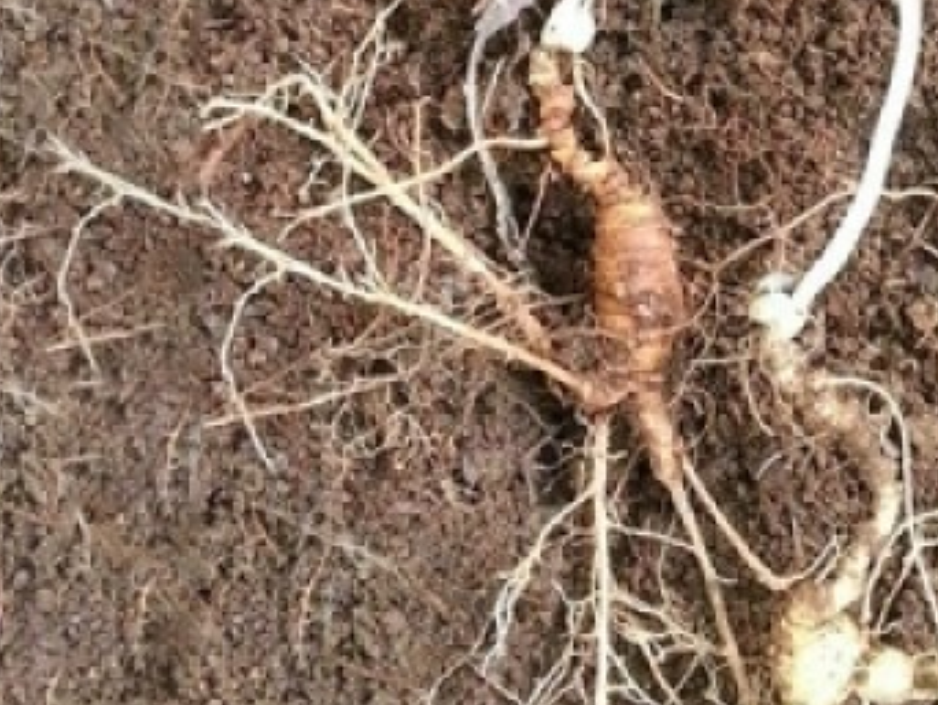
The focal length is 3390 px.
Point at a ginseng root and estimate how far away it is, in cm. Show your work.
Pixel: (618, 272)
Edge pixels: (558, 53), (678, 503)
Span in pixels = √((678 - 558)² + (503 - 53)²) = 466 px
Physical span ≈ 6.3 cm
Distance from the camera = focal length × physical span / span in pixels = 3390 × 6.3 / 466 = 45.8 cm
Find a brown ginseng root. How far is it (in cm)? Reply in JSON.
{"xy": [843, 626], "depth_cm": 46.0}
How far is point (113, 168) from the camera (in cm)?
45.8
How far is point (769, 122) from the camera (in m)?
0.472
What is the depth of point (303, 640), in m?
0.459
